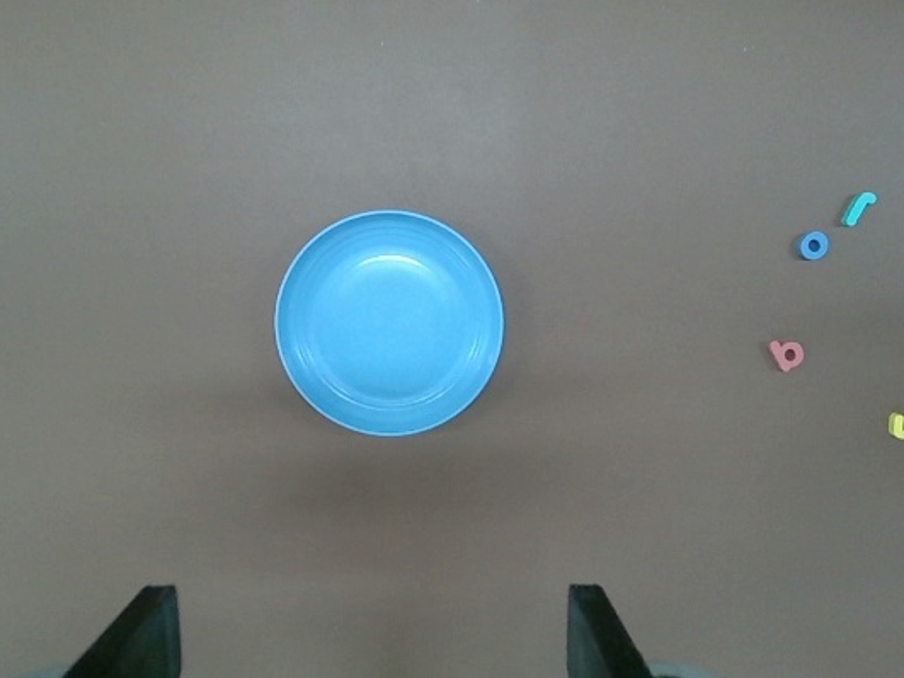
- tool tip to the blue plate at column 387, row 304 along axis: 0.430 m.
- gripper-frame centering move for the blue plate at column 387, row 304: Left 0.017 m and up 0.065 m.
